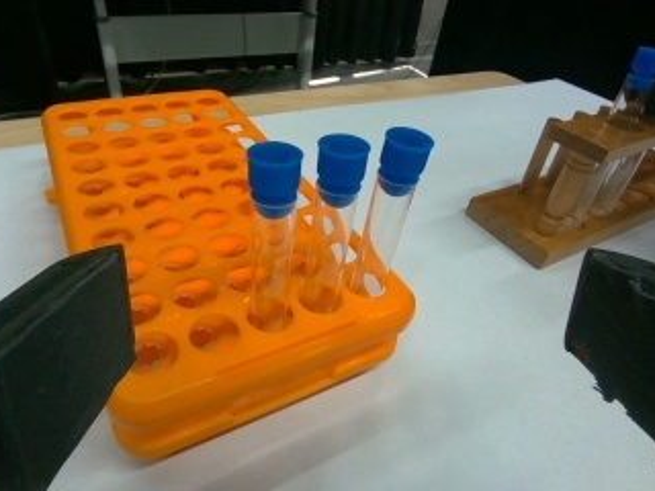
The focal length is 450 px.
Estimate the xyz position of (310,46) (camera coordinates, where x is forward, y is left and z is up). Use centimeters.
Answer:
(175.5, 7.1, 79.1)

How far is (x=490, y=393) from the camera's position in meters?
0.21

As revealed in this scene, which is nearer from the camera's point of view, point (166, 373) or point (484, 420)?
point (166, 373)

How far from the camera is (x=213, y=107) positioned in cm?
31.3

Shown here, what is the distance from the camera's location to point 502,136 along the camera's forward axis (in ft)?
1.49

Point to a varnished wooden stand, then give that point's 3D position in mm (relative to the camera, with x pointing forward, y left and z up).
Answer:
(580, 205), at (300, -166, 26)

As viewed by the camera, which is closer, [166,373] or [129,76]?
[166,373]

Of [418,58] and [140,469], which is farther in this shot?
[418,58]

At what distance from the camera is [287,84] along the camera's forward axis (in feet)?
7.01

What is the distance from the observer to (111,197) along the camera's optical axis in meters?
0.21

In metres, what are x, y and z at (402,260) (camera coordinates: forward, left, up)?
(0.282, -0.046, -0.010)

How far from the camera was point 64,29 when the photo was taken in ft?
5.71

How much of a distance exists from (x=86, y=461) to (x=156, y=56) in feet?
5.53

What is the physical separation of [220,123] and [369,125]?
0.18 meters

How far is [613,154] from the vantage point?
0.24 m

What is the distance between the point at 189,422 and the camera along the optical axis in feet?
0.52

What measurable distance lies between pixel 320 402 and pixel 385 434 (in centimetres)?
3.1

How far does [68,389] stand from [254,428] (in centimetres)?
13.1
